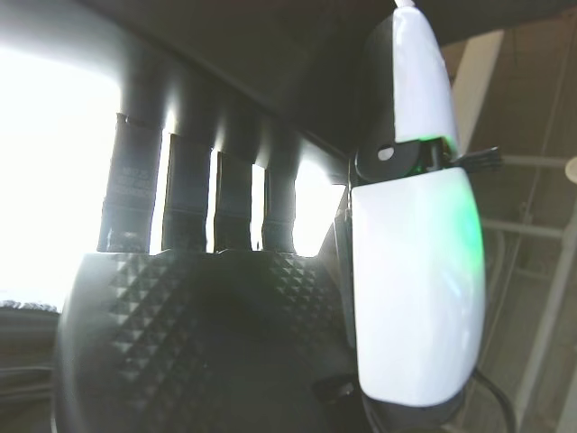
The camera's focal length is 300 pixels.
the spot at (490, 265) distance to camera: 6.8 feet
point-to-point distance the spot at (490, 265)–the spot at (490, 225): 1.1 feet
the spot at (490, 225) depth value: 6.3 feet
